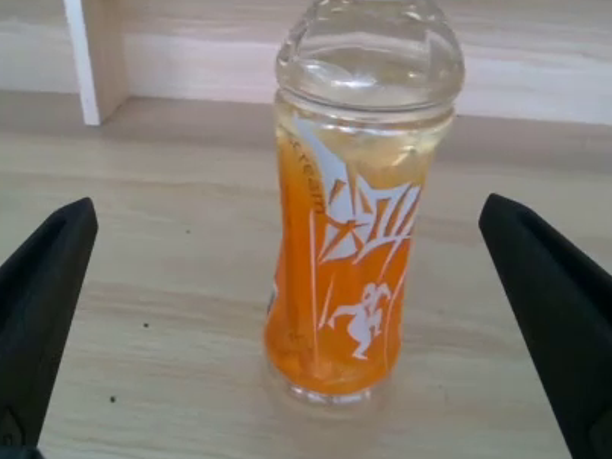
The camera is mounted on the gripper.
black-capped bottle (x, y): no black-capped bottle in this image
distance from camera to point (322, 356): 0.229 m
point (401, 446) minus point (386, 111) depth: 0.084 m
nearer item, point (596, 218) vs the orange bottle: the orange bottle
